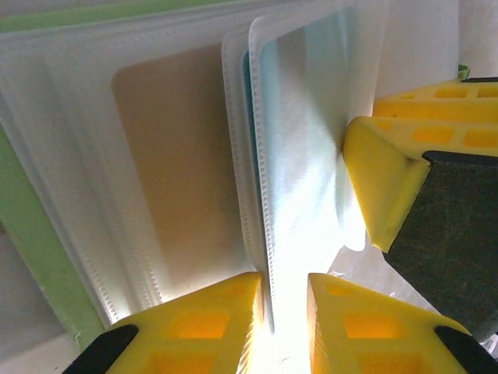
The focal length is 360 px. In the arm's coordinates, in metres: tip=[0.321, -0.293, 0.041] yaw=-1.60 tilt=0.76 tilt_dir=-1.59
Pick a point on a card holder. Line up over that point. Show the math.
Card holder: at (35, 238)
Where the gripper would land: (277, 283)
Offset right in the image ≈ -0.046 m
Offset up in the image ≈ 0.027 m
Image right, in the arm's axes = (cos(yaw), sin(yaw)) = (cos(-1.60), sin(-1.60)) = (-0.029, -1.000)
Image up, in the arm's axes = (-sin(yaw), cos(yaw)) = (1.000, -0.029)
Move = offset right · image right + offset up · image up = -0.046 · (-0.029, -1.000) + 0.027 · (1.000, -0.029) = (0.028, 0.045) m
Target = tip + move = (0.321, -0.293) + (0.028, 0.045) = (0.349, -0.248) m
Length of the move = √(0.028² + 0.045²) = 0.053 m
Lined up before moving (within 0.02 m)? 0.053 ≥ 0.02, so no
